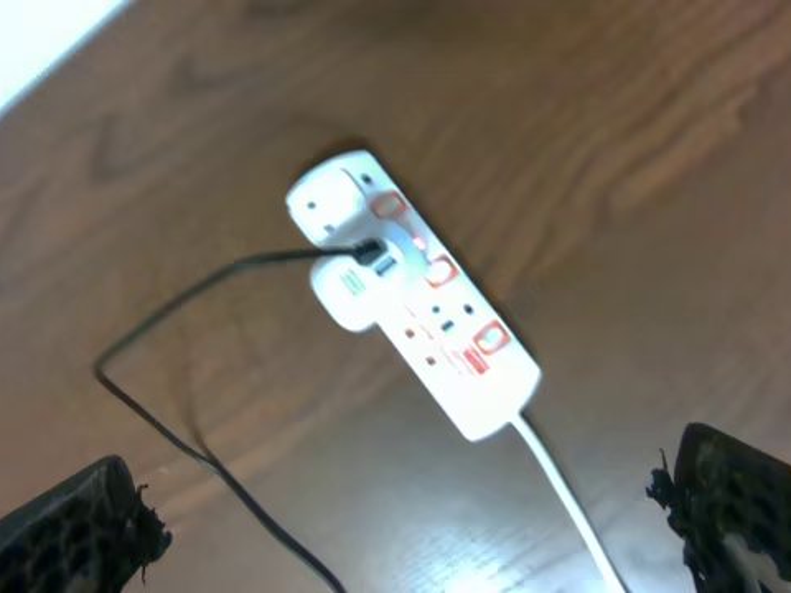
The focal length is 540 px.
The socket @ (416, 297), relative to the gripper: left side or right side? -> Right
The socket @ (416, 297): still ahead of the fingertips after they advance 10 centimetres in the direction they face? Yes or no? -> Yes
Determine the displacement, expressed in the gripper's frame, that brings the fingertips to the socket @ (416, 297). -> 1.7 centimetres right, then 7.6 centimetres down, then 24.5 centimetres forward
